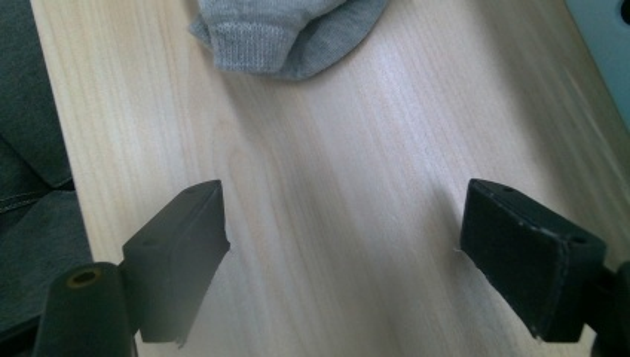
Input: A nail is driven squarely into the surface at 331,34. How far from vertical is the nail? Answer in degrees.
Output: 11
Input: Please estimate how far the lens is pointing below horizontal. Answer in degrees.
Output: 80
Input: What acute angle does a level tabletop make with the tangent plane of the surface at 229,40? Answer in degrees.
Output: 36
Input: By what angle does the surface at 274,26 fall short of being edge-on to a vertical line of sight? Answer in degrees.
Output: 49
